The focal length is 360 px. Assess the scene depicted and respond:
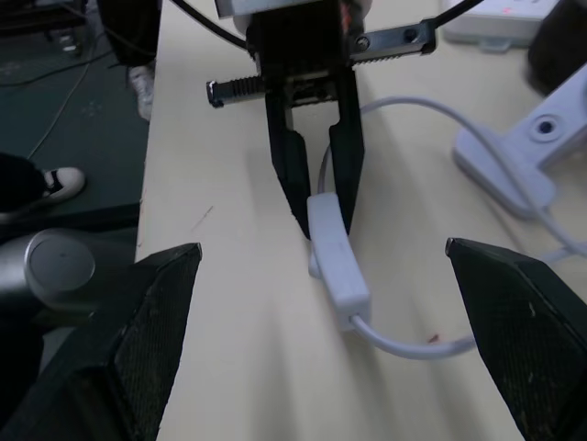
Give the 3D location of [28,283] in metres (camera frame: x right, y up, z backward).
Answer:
(-0.226, -0.054, -0.311)

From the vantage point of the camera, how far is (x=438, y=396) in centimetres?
18.4

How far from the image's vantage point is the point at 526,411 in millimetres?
69

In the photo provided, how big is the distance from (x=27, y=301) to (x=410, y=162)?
1.111 ft

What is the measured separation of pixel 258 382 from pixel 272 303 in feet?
0.14

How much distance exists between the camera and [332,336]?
0.20m

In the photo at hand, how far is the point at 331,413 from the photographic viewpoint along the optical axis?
0.18 metres

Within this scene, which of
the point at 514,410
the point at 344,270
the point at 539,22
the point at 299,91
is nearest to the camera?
the point at 514,410

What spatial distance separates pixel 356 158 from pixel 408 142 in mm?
123

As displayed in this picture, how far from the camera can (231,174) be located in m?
0.25

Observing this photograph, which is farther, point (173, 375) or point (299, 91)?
point (299, 91)

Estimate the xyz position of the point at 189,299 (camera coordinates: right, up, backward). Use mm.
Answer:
(-26, -20, -94)

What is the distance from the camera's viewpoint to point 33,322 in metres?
0.32

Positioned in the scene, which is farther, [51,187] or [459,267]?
[51,187]

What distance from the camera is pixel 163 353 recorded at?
0.246 feet

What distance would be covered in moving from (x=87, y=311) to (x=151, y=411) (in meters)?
0.33

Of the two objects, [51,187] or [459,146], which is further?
[51,187]

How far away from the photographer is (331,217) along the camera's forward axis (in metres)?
0.15

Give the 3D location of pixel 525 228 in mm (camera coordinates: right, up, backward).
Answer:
(152, -5, -232)

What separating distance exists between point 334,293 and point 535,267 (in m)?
0.07

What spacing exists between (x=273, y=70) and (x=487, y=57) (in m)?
0.25

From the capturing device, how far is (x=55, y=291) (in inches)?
12.63

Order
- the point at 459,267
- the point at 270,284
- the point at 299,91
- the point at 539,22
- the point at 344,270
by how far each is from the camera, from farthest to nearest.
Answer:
1. the point at 539,22
2. the point at 270,284
3. the point at 299,91
4. the point at 344,270
5. the point at 459,267
